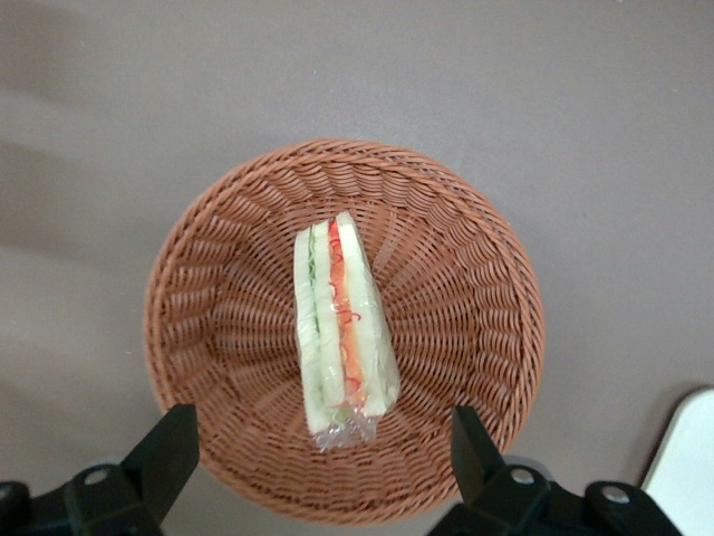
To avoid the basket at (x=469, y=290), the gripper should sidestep left.
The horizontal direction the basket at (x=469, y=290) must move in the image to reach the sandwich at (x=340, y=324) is left.
